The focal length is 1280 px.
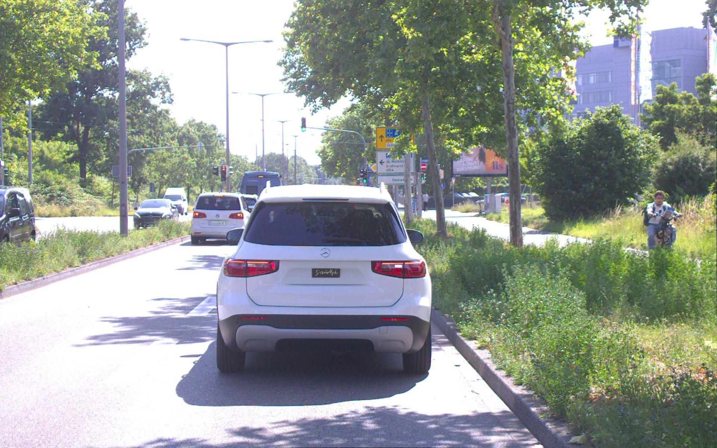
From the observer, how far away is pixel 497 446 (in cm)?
791

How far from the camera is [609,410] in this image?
8.36 meters

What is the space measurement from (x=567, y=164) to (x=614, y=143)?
217 centimetres

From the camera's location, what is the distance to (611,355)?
9.88m

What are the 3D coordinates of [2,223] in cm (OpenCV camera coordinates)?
(-820, 10, 2969)

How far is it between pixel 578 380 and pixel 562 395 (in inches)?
9.2

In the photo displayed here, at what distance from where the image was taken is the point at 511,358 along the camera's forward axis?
10559 millimetres

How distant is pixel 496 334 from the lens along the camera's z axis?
41.2 ft

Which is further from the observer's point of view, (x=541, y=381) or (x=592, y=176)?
(x=592, y=176)

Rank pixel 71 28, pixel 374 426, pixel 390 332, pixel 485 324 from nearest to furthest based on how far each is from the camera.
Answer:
pixel 374 426
pixel 390 332
pixel 485 324
pixel 71 28

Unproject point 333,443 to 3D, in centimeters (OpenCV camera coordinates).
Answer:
(-14, 140, 801)

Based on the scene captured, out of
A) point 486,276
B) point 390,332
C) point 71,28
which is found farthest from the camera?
point 71,28

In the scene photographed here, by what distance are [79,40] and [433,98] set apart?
23.5 m

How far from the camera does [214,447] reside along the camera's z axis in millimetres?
7815

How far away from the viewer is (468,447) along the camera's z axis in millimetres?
7876

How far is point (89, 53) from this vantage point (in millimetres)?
56490

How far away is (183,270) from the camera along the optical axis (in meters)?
25.8

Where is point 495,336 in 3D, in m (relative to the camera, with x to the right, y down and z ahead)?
(1.23, 1.03, 11.24)

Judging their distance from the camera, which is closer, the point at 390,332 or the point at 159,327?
the point at 390,332

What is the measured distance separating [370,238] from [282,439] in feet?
8.39

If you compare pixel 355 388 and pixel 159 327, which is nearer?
pixel 355 388

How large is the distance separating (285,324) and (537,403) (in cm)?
229

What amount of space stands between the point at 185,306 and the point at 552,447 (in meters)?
10.6
